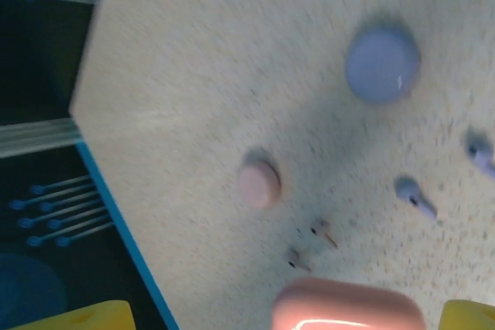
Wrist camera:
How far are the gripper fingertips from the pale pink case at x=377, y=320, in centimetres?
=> Roughly 4.4 cm.
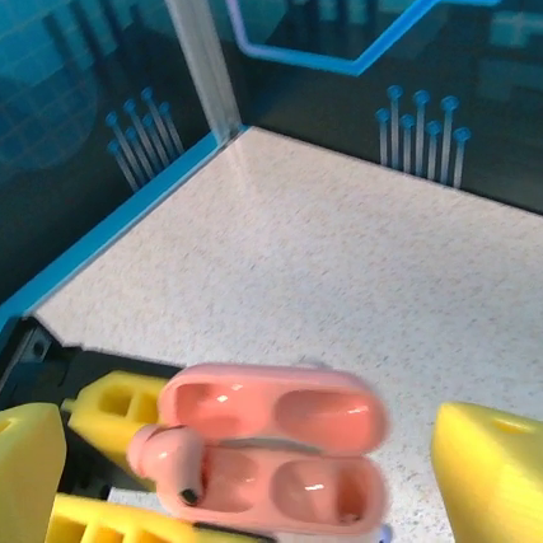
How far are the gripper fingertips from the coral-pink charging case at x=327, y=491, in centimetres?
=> Roughly 5.4 cm.
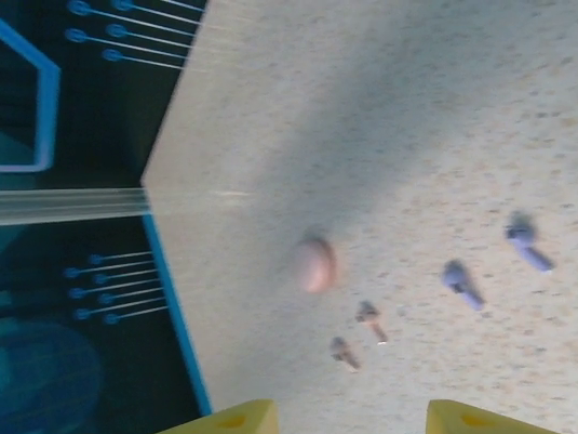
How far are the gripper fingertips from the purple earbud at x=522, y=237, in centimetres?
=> Roughly 18.0 cm.
